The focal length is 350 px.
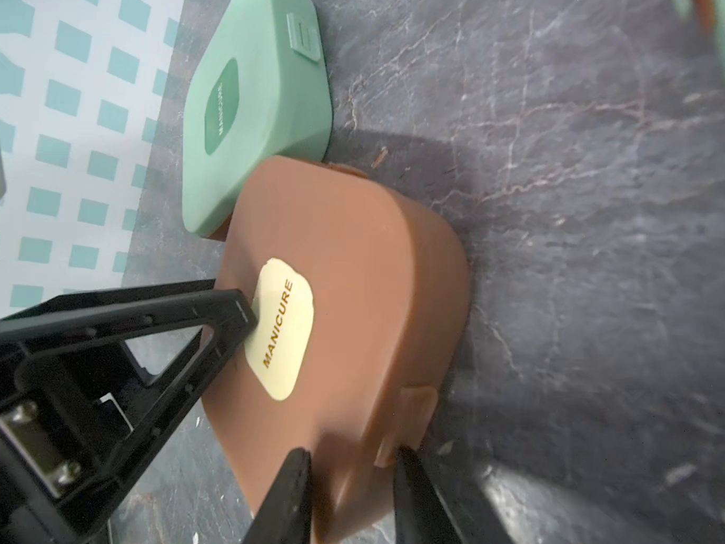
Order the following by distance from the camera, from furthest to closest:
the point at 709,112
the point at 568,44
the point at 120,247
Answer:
the point at 120,247 > the point at 568,44 > the point at 709,112

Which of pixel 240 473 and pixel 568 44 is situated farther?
pixel 240 473

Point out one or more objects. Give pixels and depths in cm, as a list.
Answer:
- brown case (349, 275): 10.0 cm

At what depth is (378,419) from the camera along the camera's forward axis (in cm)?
8.8

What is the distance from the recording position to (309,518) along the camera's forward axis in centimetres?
8.5

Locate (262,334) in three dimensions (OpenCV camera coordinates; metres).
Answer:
(-0.037, 0.021, 0.129)

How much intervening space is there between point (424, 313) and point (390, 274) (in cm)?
1.2

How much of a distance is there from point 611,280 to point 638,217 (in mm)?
13

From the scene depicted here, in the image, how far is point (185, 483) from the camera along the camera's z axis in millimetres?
224

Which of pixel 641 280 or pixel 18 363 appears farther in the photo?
pixel 18 363

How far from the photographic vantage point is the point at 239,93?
0.560 ft

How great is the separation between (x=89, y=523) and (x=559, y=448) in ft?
0.436

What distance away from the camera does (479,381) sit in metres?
0.096

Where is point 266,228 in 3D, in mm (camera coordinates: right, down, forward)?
(-38, -16, 138)

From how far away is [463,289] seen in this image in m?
0.098

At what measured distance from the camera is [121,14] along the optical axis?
422 mm

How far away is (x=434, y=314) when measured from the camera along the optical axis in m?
0.091

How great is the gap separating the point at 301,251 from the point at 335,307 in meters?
0.026
